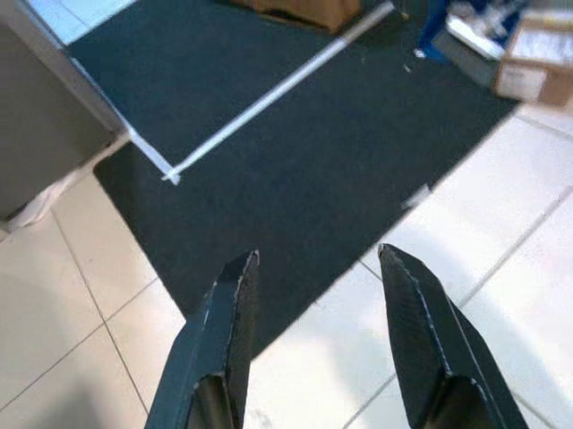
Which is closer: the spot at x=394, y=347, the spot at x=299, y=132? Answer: spot at x=394, y=347
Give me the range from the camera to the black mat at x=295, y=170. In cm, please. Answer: 94.8
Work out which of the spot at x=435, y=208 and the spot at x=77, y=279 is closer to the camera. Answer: spot at x=435, y=208
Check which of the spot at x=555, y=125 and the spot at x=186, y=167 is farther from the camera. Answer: spot at x=186, y=167
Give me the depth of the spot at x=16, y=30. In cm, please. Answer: 89.3
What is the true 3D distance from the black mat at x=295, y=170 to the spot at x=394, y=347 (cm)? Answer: 86.6
